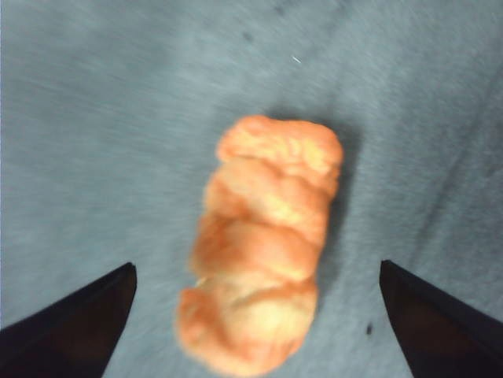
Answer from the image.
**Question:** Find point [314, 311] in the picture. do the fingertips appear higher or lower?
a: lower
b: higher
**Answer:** b

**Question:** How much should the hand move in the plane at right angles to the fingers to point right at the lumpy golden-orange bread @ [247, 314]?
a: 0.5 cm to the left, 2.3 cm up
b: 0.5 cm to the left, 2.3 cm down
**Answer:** b

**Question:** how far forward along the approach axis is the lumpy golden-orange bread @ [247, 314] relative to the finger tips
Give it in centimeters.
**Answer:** 0.6 cm

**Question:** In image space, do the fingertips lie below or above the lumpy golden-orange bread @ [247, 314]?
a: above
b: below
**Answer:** a

